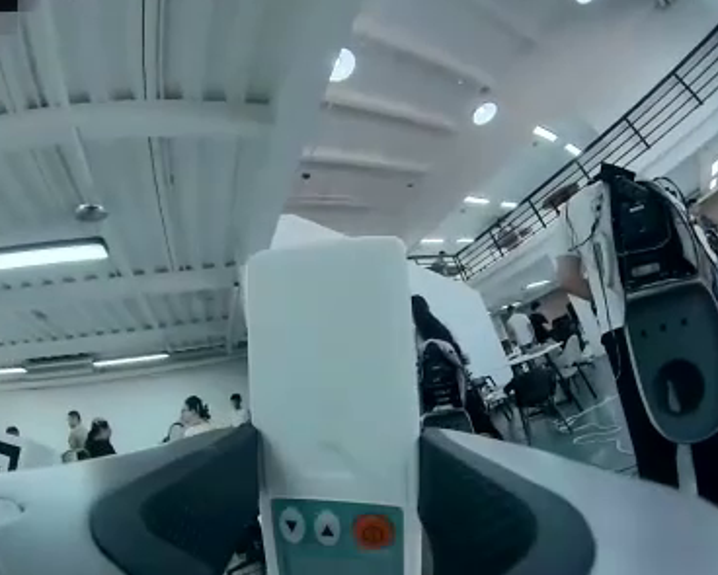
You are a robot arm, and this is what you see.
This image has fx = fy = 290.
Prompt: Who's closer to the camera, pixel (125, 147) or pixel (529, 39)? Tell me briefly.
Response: It's pixel (125, 147).

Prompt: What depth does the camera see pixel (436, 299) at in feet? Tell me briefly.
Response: Depth: 14 ft.

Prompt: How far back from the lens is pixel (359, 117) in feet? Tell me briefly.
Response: The camera is 18 ft from pixel (359, 117).

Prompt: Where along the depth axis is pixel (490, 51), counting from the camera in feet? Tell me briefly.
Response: Maybe 15 ft.

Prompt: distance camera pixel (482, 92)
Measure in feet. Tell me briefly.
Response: I'd say 18 ft.

